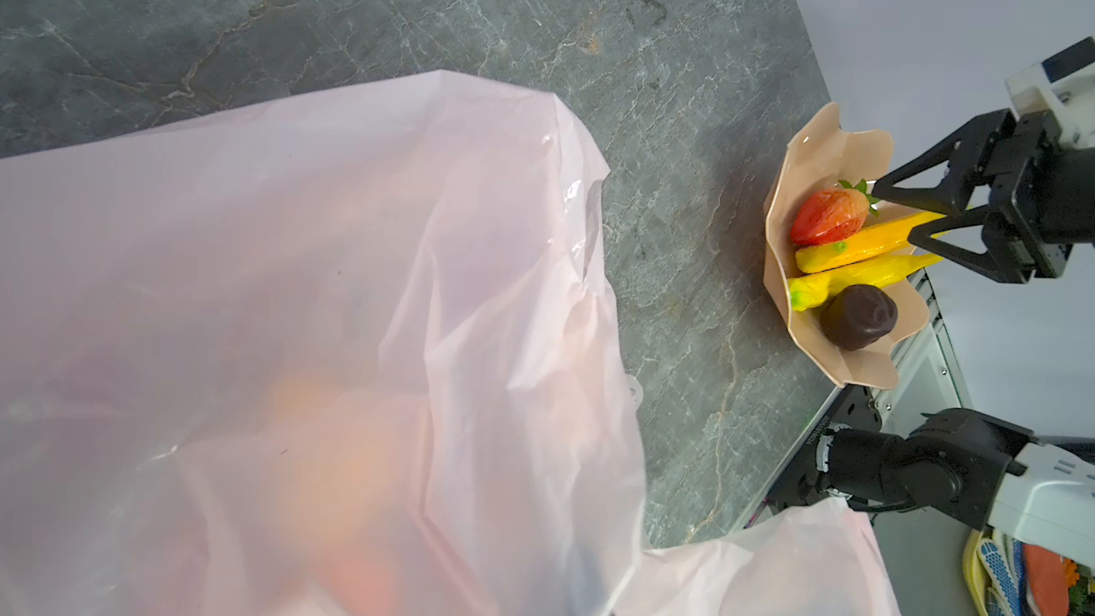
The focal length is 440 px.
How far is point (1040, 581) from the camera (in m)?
0.60
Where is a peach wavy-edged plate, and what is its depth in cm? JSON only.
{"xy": [831, 154], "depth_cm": 43.8}
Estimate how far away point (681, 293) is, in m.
0.39
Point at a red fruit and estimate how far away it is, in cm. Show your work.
Location: (831, 216)
Edge pixels: (822, 189), (834, 241)
Apparent span = sqrt((834 - 822)^2 + (241 - 189)^2) = 53 px
Real span: about 4.9 cm
Depth = focal length * real span / apparent span = 440 * 4.9 / 53 = 40.7 cm
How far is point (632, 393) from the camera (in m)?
0.35
